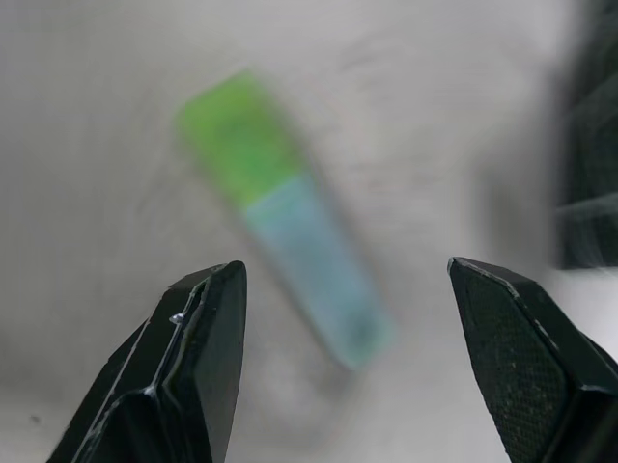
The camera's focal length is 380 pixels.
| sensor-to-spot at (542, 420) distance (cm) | 6.3 |
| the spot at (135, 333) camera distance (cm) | 6.5 |
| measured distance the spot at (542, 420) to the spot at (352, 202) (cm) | 9.5 |
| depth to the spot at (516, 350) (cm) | 7.0 |
